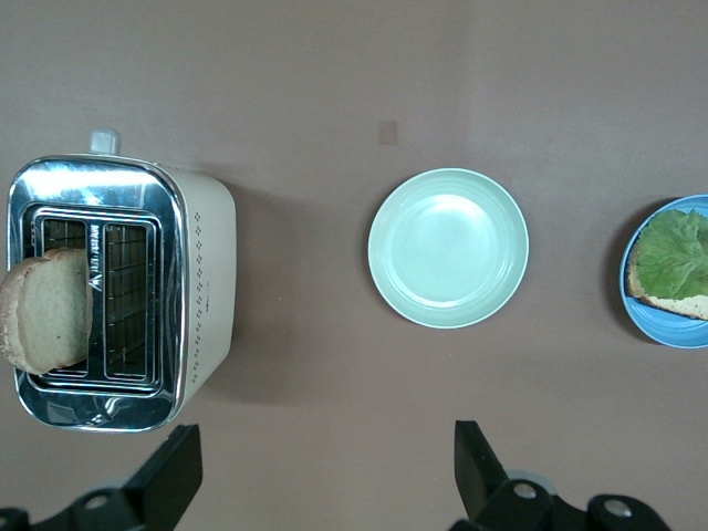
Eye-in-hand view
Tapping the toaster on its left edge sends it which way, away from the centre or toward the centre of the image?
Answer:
toward the centre
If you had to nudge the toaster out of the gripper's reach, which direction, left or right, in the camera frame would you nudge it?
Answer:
left
